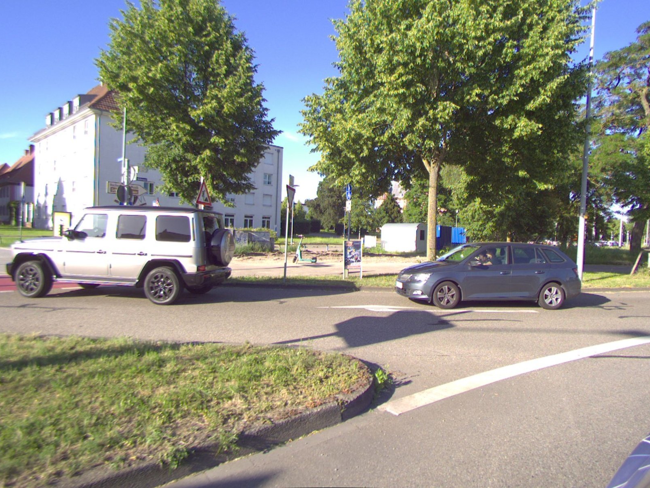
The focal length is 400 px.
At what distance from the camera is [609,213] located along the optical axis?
1257 inches

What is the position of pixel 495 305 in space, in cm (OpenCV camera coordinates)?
(380, 132, 892)

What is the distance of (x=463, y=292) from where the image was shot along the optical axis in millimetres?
8675

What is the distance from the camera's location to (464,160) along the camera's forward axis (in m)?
15.0

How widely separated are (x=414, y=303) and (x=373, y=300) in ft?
3.01

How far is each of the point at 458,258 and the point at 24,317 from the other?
8.27 m

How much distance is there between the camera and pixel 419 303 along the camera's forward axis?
8.95 m

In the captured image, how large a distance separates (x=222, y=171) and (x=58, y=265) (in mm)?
12047

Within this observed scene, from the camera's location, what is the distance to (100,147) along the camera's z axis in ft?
128

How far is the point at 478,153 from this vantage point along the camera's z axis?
45.3ft

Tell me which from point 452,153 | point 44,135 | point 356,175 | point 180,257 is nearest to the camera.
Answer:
point 180,257

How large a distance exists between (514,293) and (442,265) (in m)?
1.72

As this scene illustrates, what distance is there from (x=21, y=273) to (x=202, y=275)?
3.93 meters

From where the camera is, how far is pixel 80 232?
27.9 ft

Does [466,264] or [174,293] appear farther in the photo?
[466,264]

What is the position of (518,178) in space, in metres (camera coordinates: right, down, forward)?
(6.61, -2.15, 13.59)

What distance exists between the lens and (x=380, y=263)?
18414mm

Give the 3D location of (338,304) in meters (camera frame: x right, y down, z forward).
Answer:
(0.28, 1.23, 8.59)

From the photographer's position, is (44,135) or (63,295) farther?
(44,135)

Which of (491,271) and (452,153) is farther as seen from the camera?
(452,153)

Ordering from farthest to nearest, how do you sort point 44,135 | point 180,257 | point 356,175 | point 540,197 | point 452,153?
1. point 44,135
2. point 540,197
3. point 452,153
4. point 356,175
5. point 180,257

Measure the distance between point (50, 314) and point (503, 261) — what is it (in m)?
8.95

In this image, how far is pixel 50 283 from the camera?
27.9ft
